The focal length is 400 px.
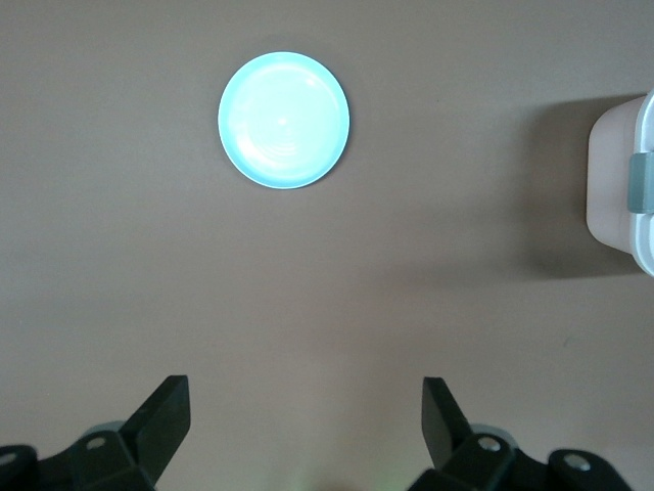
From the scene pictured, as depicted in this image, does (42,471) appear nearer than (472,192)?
Yes

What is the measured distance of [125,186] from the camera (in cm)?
59.7

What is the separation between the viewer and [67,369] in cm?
65.6

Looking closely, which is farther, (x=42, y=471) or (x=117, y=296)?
(x=117, y=296)

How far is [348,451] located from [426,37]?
0.654 meters

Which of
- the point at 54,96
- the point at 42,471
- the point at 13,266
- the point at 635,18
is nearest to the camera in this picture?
the point at 42,471

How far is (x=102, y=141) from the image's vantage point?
58.6 cm

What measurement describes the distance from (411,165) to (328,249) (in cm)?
17.4

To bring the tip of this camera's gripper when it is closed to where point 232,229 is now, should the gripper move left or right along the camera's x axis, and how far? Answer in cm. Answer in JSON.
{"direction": "left", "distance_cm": 13.8}

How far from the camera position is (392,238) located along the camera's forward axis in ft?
1.960

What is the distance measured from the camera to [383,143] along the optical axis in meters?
0.573

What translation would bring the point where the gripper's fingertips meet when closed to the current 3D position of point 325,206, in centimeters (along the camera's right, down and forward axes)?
(0.3, -12.8, 42.8)

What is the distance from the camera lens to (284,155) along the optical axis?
577 mm

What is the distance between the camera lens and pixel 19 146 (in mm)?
592

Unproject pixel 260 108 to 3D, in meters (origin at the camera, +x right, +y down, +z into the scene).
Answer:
(-0.100, -0.202, 0.566)

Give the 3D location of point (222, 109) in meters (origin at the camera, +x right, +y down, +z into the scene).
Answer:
(-0.152, -0.197, 0.556)

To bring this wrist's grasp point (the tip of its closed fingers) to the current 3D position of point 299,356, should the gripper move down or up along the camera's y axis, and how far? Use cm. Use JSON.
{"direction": "down", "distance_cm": 10.9}

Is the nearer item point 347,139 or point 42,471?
point 42,471

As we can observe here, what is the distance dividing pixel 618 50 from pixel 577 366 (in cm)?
46.6

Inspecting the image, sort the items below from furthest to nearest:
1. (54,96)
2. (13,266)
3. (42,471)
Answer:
(13,266) > (54,96) > (42,471)

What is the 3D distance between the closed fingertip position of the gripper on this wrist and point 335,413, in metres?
0.532

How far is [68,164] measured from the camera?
1.949 ft

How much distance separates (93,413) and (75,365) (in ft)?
0.296

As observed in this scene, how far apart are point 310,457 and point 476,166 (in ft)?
1.783

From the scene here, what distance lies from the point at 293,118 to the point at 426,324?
37.1 cm

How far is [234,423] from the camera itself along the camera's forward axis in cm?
66.3

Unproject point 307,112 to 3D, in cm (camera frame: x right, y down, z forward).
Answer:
(-3.3, -19.7, 56.4)
